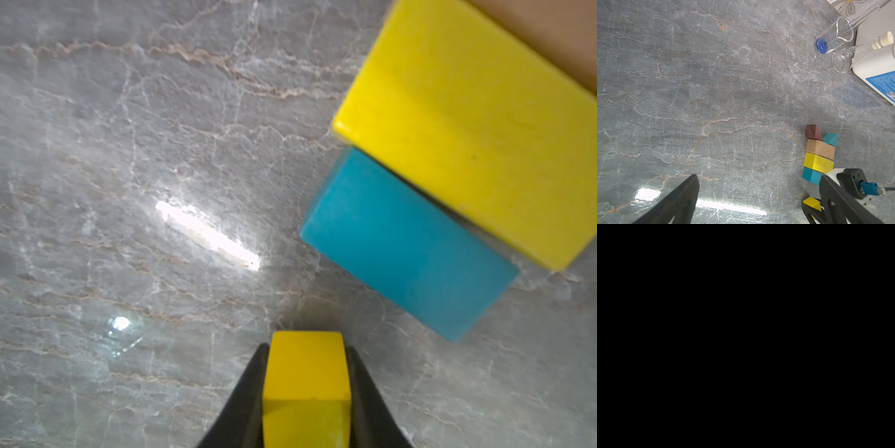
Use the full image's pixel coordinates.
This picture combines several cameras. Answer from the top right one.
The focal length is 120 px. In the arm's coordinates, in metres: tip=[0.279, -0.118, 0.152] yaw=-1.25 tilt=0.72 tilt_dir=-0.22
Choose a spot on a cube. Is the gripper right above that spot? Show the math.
Cube: at (812, 203)
Going straight down, the gripper lands at: (724, 151)
Gap right in the image ≈ 0.179 m
Gap up in the image ≈ -0.106 m
Image right, in the arm's axes = (cos(yaw), sin(yaw)) = (cos(-1.25), sin(-1.25)) = (0.315, -0.949)
Image up, in the arm's axes = (-sin(yaw), cos(yaw)) = (0.949, 0.315)
Move = gap right · image right + gap up · image up = 0.179 · (0.315, -0.949) + (-0.106) · (0.949, 0.315) = (-0.044, -0.203) m
New position = tip + move = (0.279, -0.118) + (-0.044, -0.203) = (0.235, -0.321) m
Length of the move = √((-0.044)² + (-0.203)²) = 0.208 m
Lined up (within 0.02 m)? 0.208 ≥ 0.02, so no
